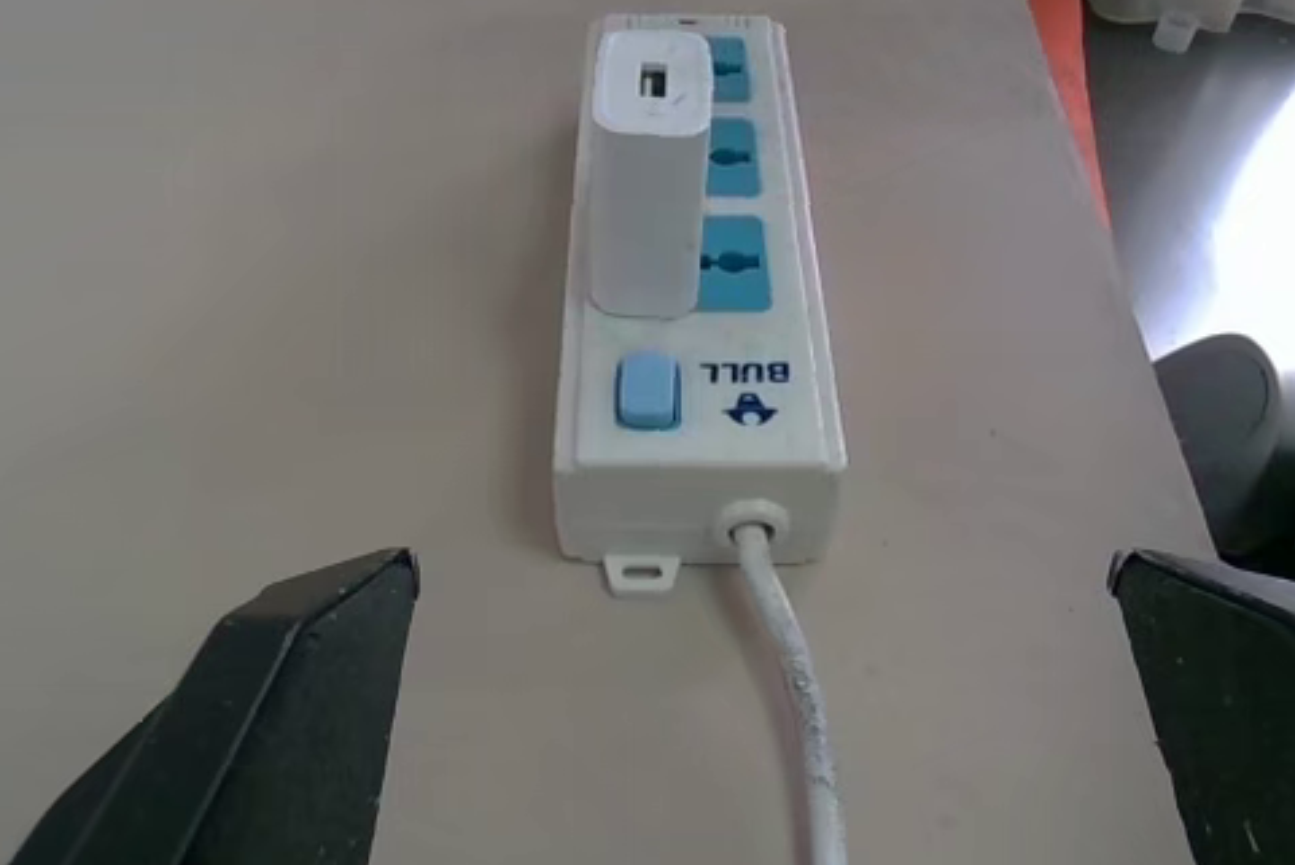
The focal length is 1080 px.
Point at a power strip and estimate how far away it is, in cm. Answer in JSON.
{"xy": [698, 432], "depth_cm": 20.4}
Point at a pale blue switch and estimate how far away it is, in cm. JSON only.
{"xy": [650, 383], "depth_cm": 20.8}
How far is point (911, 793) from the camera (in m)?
0.200
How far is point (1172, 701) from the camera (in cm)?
9.3
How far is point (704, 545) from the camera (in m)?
0.218
